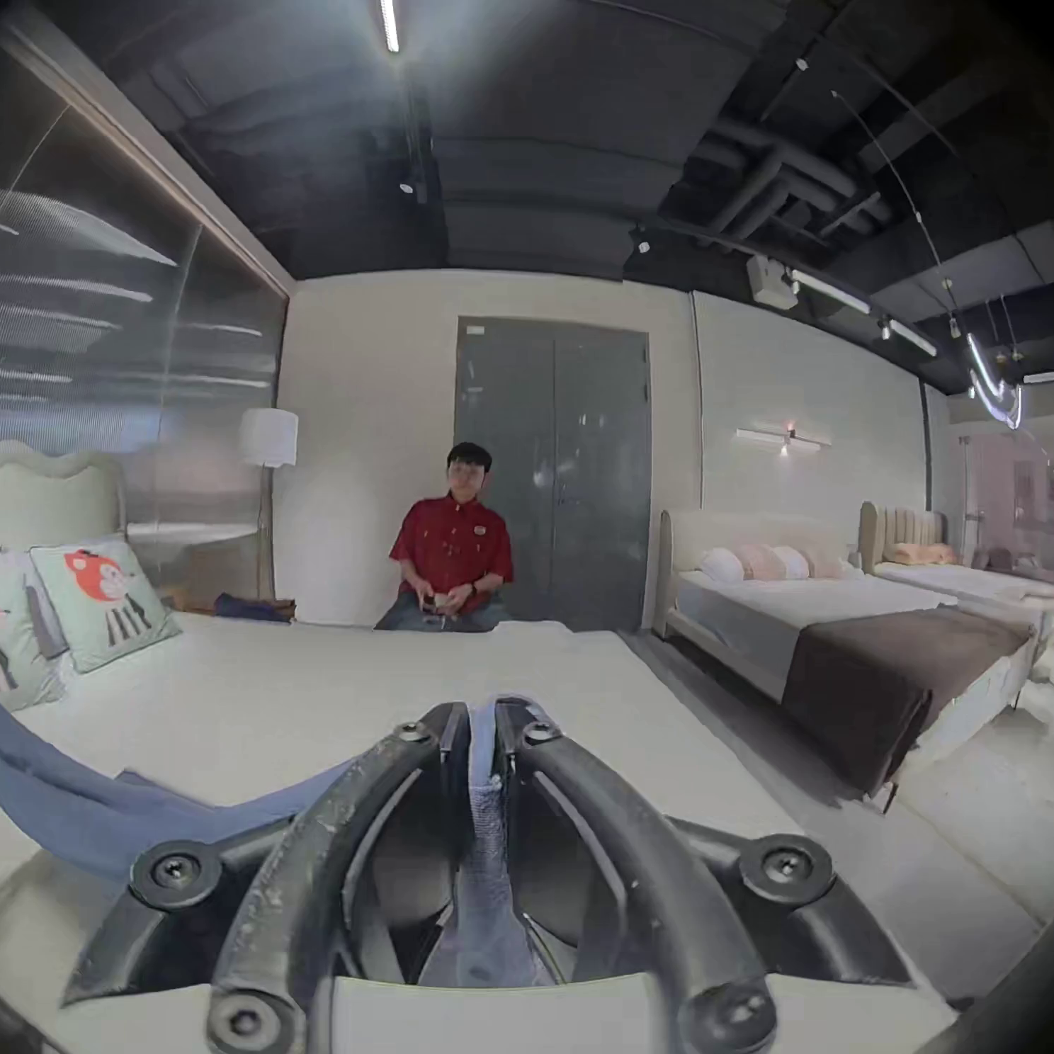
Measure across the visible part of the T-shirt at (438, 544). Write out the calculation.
Physical size ≈ 53.9 cm
Edges: (389, 553), (507, 532)
Size in pixels = √((507 − 389)² + (553 − 532)²) = 120 px
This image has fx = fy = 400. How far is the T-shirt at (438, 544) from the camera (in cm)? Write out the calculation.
Depth = focal length × physical size ÷ size in pixels = 400 × 53.9 ÷ 120 = 179.7 cm
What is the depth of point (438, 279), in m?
2.643
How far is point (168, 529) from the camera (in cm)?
163.5
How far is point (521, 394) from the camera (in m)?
2.743
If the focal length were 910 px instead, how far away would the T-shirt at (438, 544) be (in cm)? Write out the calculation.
Depth = focal length × physical size ÷ size in pixels = 910 × 53.9 ÷ 120 = 408.7 cm
